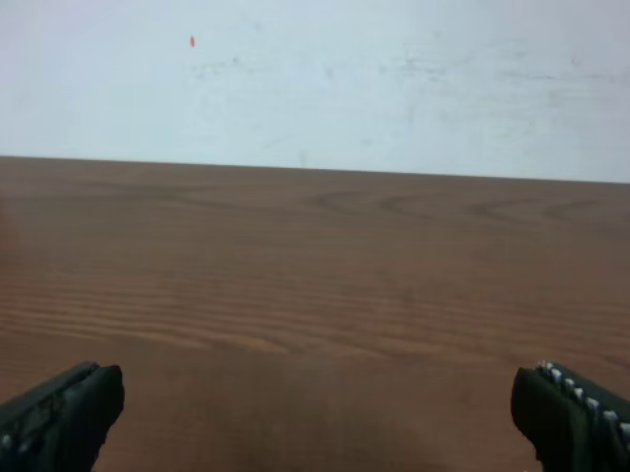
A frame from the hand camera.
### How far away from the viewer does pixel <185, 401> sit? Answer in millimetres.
282

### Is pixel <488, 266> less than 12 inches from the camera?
No

